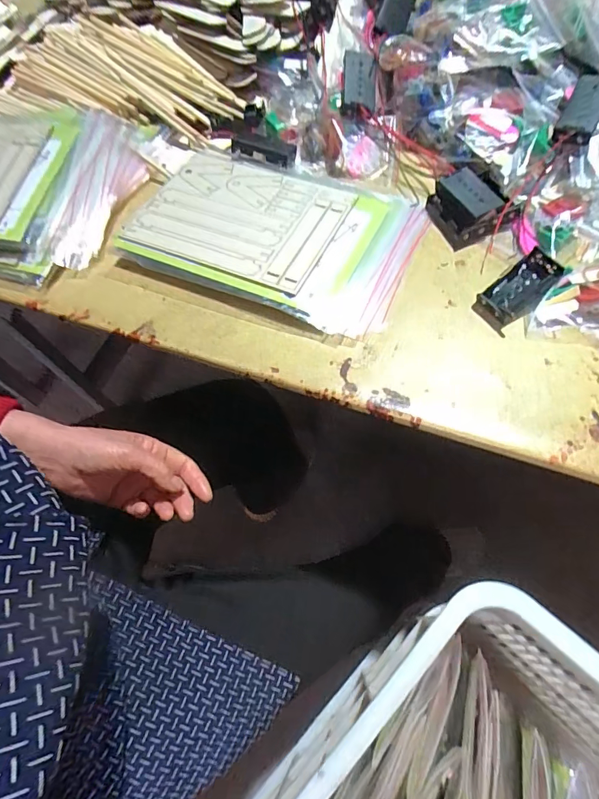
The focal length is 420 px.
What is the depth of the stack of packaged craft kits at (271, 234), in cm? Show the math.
Edges: (143, 203), (394, 294)
Physical span ≈ 24.5 cm
Span in pixels = √((394 - 143)² + (294 - 203)²) = 267 px
Distance = focal length · physical span / span in pixels = 420 · 24.5 / 267 = 38.5 cm
